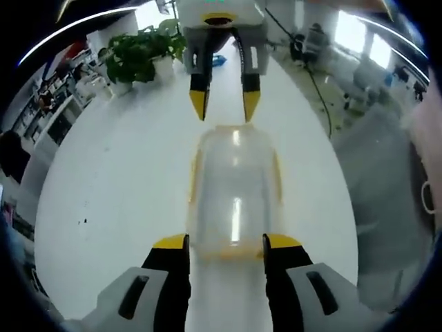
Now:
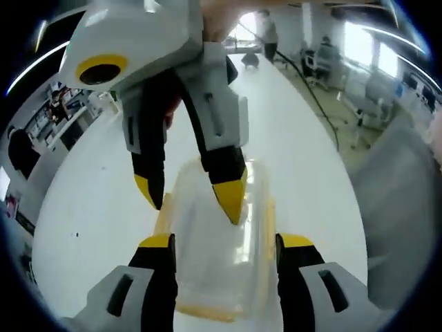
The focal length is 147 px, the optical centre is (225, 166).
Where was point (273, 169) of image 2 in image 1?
[271, 141]
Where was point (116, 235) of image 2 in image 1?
[130, 211]
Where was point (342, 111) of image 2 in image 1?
[330, 94]
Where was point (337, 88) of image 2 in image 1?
[325, 72]
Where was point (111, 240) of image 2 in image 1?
[125, 217]
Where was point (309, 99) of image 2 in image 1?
[297, 81]
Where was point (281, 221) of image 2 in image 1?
[282, 182]
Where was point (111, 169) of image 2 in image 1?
[115, 149]
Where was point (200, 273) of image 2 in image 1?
[220, 231]
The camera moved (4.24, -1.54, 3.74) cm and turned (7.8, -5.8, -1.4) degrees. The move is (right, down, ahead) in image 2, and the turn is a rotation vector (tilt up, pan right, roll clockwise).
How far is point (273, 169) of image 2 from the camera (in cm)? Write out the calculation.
Same point in image 1: (271, 141)
Lens distortion: small
Without the rotation = (271, 141) rotated by (-7.8, 5.8, 1.4) degrees = (288, 162)
Shift in x = 288 - 273 = 15 px
Pixels from centre = 288 - 225 = 63 px
Depth = (focal length · move right - pixels from centre · move ahead) / shift = (147 · 4.24 - 63 · 3.74) / 15 = (623.28 - 235.62) / 15 = 387.66 / 15 = 25.8 cm
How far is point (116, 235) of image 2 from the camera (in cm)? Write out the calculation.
Same point in image 1: (130, 211)
Lens distortion: too large to triangulate
Depth by eye ≈ 19.0 cm
